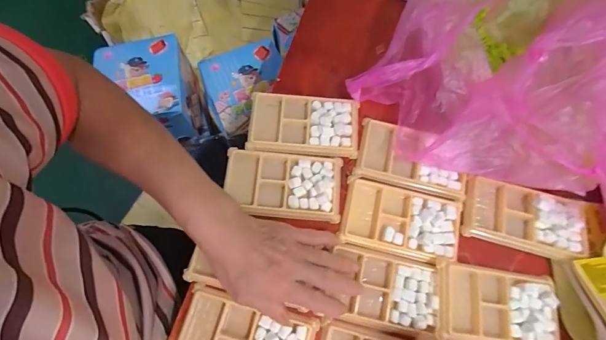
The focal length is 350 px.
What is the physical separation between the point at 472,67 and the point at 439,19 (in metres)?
0.070

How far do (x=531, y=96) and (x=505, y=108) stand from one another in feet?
0.115

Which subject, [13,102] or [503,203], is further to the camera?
[503,203]

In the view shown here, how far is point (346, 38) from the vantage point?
0.500 m

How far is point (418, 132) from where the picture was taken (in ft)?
1.435

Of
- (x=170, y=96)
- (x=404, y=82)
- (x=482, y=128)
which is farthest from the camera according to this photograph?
(x=170, y=96)

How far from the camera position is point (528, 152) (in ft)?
1.269

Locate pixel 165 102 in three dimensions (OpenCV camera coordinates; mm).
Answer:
(-234, -115, 595)

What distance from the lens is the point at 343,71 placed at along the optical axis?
48.3cm

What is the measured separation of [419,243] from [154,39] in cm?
57.2

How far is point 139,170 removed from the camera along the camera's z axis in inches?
12.67

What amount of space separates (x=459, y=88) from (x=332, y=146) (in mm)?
159

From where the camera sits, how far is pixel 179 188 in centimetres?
32.7

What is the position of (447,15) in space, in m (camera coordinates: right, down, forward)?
(0.161, -0.174, 0.393)

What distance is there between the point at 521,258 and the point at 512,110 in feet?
0.561

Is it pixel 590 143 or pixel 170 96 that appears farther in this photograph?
pixel 170 96

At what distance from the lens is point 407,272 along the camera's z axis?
38.9 centimetres

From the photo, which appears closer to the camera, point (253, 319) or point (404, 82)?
point (253, 319)

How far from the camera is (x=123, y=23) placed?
1.051 m

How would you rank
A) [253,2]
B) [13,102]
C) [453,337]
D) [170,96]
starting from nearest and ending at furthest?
[13,102]
[453,337]
[170,96]
[253,2]

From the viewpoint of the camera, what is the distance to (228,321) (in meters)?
0.368

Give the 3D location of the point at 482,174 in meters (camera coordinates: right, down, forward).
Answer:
(0.207, 0.005, 0.406)

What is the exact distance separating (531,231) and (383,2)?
1.217 ft
